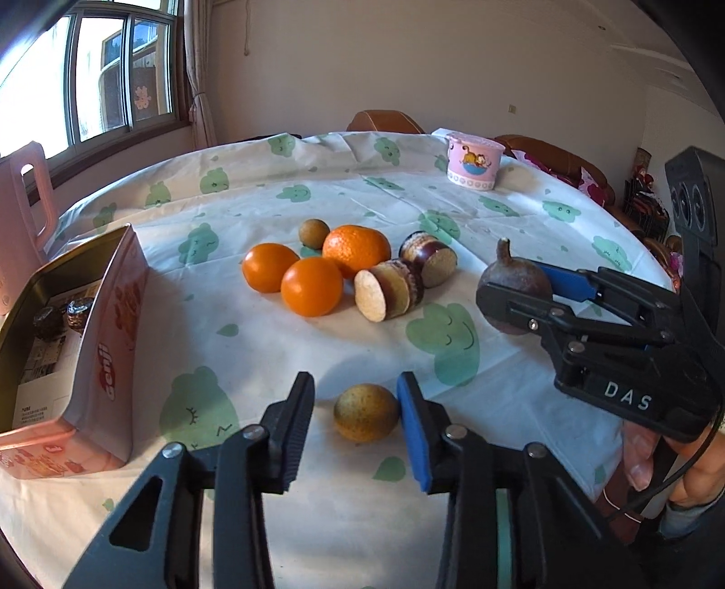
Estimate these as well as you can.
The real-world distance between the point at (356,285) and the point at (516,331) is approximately 9.9 cm.
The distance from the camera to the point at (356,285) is 16.3 cm.
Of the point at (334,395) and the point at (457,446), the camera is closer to the point at (457,446).
